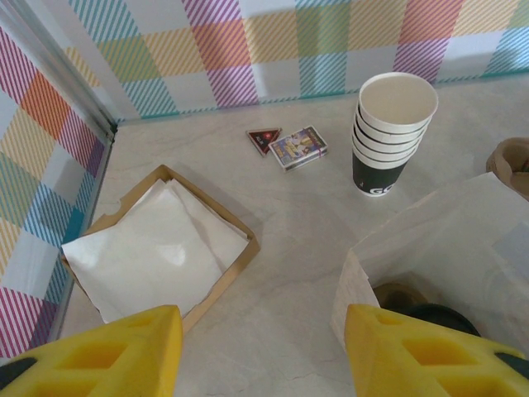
### If I flick the napkin tray at (158,248) sideways toward whichever left-or-right border of the image is farthest, does it go right or left?
right

### Would shoving the bag at (446,240) leftward bring it closer to the middle of the picture?
yes

### Which way should I slide the crop box to centre the napkin tray at (158,248), right or left?
left

